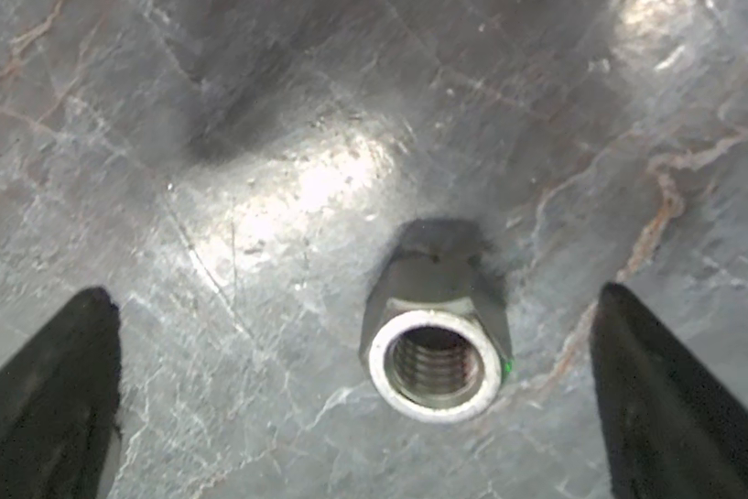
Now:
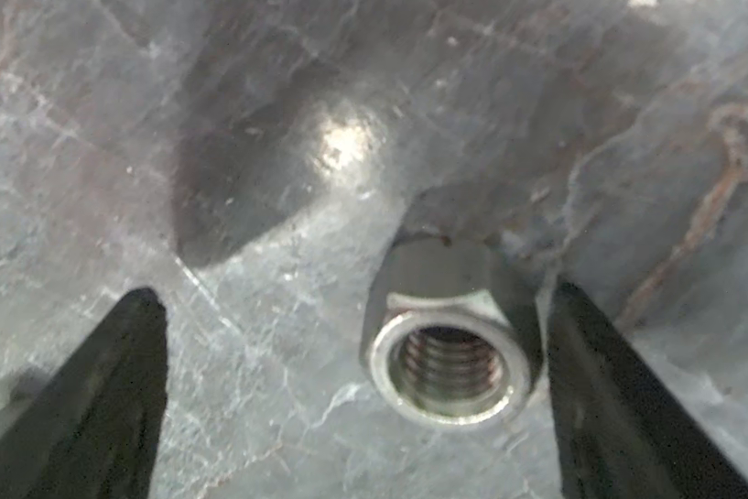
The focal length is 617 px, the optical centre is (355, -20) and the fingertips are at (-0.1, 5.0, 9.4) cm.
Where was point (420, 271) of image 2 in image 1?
[414, 282]
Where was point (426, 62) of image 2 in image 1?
[428, 108]
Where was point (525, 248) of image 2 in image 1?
[499, 268]
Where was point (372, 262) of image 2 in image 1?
[370, 276]
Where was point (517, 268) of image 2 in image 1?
[492, 285]
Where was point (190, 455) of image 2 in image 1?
[191, 455]
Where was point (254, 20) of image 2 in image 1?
[292, 66]
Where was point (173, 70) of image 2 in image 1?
[219, 103]
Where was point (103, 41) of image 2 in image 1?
[162, 76]
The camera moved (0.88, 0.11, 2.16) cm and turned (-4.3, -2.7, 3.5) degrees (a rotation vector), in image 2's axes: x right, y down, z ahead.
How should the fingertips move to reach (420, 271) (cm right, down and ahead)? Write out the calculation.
Same point in image 1: (414, 282)
Lens distortion: small
Without the rotation = (414, 282) rotated by (4.3, 2.7, -3.5) degrees = (458, 223)
Parallax in y = 223 - 271 = -48 px
Pixels from centre = 223 - (-20) = 243 px
Depth = (focal length * move down - pixels from centre * move ahead) / parallax = (617 * 0.11 - 243 * 2.16) / (-48) = (67.87 - 524.88) / (-48) = -457.01 / (-48) = 9.5 cm
Right of the camera ~ 1.0 cm
Down from the camera ~ 4.2 cm
From the fingertips = (right, down, depth) - fingertips = (1.0, 4.2, 9.5) - (-0.1, 5.0, 9.4) = (1.1, -0.8, 0.1) cm
Between the fingers? yes
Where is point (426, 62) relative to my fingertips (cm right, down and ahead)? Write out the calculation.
Same point in image 1: (428, 108)
Lens distortion: small
Without the rotation = (428, 108) rotated by (4.3, 2.7, -3.5) degrees = (463, 56)
Parallax in x = 463 - 426 = 37 px
Pixels from centre = 463 - 355 = 108 px
Depth = (focal length * move right - pixels from centre * move ahead) / parallax = (617 * 0.88 - 108 * 2.16) / 37 = (542.96 - 233.28) / 37 = 309.68 / 37 = 8.4 cm
Right of the camera = (x - centre x) * depth / focal length = (426 - 355) * 8.4 / 617 = 1.0 cm
Down from the camera = (y - centre y) * depth / focal length = (62 - (-20)) * 8.4 / 617 = 1.1 cm
From the fingertips = (right, down, depth) - fingertips = (1.0, 1.1, 8.4) - (-0.1, 5.0, 9.4) = (1.1, -3.9, -1.0) cm
Between the fingers? no
